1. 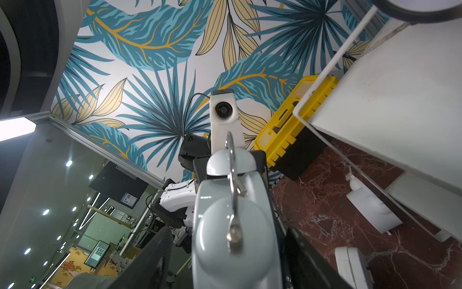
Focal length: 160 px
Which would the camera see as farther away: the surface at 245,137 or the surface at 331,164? The surface at 245,137 is farther.
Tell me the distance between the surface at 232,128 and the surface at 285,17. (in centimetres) I'd say 61.3 cm.
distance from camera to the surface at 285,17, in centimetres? It's about 59.9 cm away.
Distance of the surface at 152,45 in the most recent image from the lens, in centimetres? Roughly 59.5 cm.
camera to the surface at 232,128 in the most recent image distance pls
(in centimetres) Roughly 20.0 cm from the viewpoint.
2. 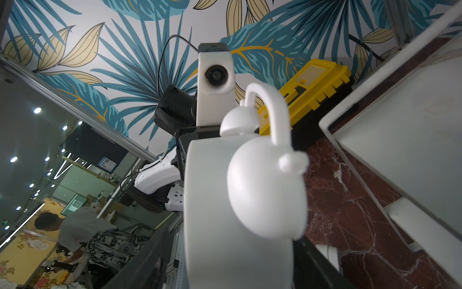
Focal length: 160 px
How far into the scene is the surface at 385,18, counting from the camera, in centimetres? That's 56.5 cm.
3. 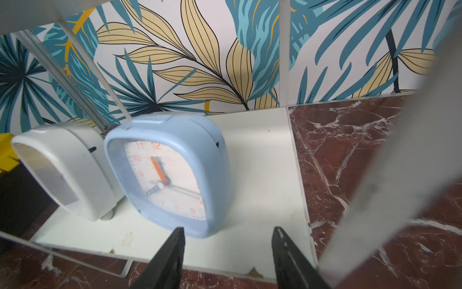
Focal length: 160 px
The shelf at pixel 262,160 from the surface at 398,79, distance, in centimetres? They're about 54.7 cm apart.
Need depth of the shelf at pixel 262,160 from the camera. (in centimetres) Depth: 18.4 cm.
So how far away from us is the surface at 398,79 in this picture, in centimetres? 45.3 cm, roughly.
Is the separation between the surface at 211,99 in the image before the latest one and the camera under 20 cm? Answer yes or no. Yes.
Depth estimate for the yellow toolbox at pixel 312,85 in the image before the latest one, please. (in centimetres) That's 49.5 cm.
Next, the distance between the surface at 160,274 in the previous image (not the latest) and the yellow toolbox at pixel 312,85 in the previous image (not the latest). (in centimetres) Around 55.4 cm.
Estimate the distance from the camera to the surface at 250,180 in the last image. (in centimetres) It's about 16.9 cm away.
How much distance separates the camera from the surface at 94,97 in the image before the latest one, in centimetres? The camera is 60.5 cm from the surface at 94,97 in the image before the latest one.
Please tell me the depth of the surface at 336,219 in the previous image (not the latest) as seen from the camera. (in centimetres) 41.6 cm from the camera.
